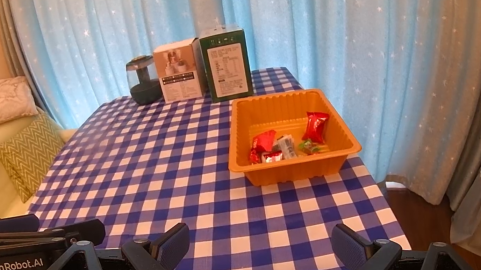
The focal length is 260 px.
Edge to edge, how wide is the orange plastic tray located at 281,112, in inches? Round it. About 8in across.
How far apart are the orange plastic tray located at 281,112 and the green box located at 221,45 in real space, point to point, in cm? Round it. approx 26cm
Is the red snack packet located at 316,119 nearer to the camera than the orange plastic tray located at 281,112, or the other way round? The closer one is the red snack packet.
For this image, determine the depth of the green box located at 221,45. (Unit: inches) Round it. Its depth is about 26in.
